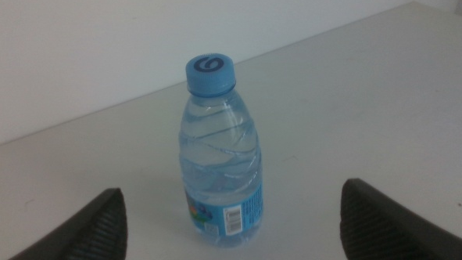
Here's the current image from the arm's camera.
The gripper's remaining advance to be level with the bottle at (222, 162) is 5.2 in.
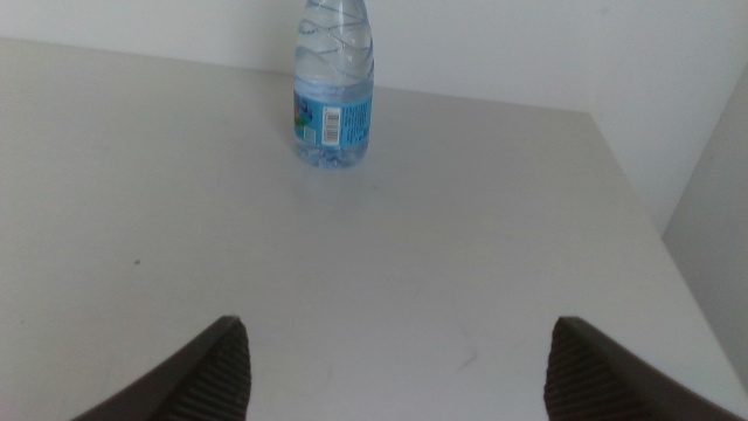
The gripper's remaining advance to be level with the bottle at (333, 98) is 12.3 in.
